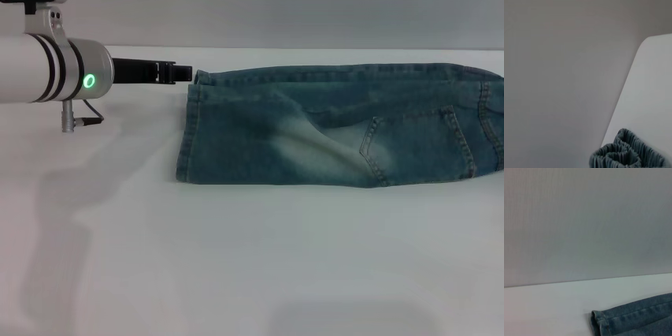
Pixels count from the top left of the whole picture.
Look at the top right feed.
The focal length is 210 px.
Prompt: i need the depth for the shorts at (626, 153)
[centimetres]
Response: Close to 28.2 centimetres.

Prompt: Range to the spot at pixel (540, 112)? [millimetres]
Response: Around 388 millimetres.

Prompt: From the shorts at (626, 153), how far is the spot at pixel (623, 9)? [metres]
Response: Best guess: 0.264 metres.

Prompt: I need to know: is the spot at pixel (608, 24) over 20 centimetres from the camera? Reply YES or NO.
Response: YES.

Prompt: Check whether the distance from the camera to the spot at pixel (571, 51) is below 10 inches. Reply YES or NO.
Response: NO.

